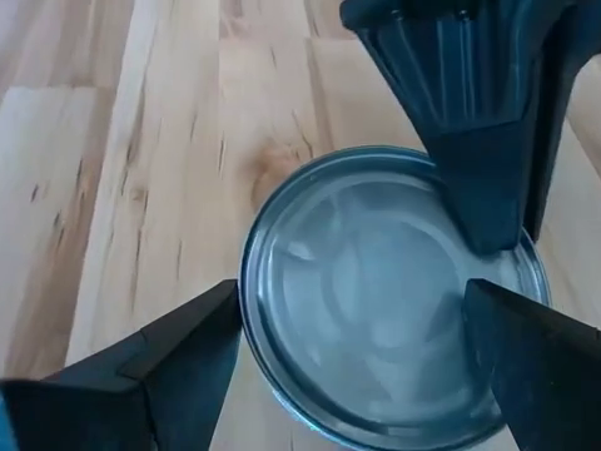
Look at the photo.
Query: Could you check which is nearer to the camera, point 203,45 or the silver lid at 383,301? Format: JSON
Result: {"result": "silver lid at 383,301"}
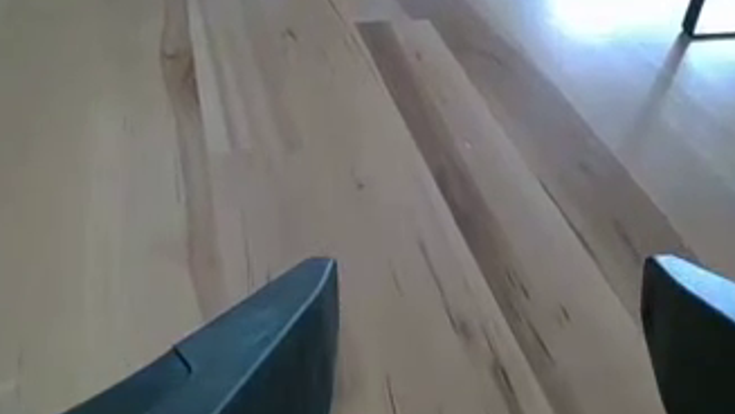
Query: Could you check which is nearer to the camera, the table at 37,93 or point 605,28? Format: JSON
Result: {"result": "table at 37,93"}
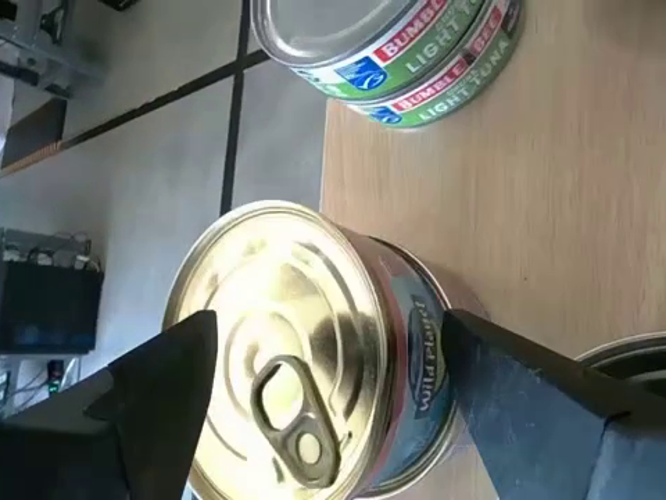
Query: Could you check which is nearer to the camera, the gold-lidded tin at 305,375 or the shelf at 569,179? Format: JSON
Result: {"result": "gold-lidded tin"}
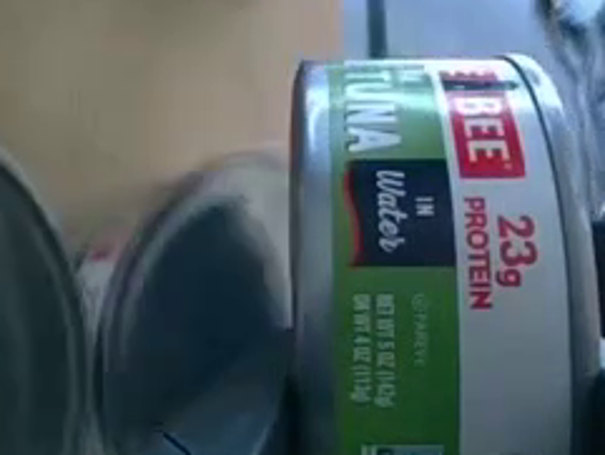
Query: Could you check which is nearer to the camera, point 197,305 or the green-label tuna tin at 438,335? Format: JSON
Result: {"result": "green-label tuna tin at 438,335"}
